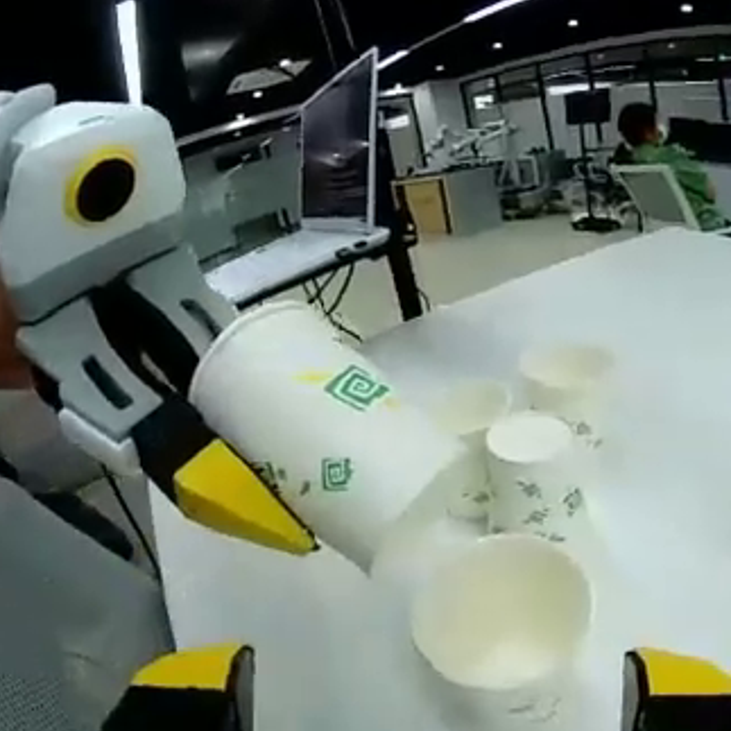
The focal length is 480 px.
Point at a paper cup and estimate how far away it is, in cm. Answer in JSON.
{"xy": [349, 453], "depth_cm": 13.5}
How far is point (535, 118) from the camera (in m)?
4.764
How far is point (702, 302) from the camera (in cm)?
60.2
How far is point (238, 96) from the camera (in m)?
4.153
